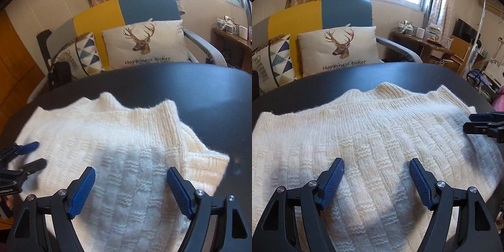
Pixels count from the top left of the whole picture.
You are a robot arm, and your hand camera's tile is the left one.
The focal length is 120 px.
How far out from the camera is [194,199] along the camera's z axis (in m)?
0.060

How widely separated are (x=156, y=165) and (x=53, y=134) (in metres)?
0.224

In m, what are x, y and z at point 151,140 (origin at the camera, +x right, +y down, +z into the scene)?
(0.034, 0.019, 0.155)

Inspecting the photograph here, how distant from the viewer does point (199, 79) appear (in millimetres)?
245

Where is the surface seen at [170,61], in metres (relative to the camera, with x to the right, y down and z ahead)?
(0.258, -0.390, 0.603)

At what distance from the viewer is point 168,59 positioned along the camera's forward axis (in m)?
0.595

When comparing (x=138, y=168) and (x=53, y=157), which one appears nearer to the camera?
(x=138, y=168)

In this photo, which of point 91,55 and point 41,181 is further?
point 91,55

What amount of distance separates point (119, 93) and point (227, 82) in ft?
0.973

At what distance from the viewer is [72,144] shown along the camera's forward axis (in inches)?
7.67

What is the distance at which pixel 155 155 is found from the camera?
0.459ft

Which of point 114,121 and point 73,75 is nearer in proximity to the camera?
point 114,121

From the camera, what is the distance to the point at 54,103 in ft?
1.279

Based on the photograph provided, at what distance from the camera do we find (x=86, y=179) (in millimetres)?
97

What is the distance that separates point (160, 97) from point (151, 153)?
144 millimetres

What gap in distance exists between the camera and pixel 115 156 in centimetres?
15.5

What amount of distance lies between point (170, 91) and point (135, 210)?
0.238 meters
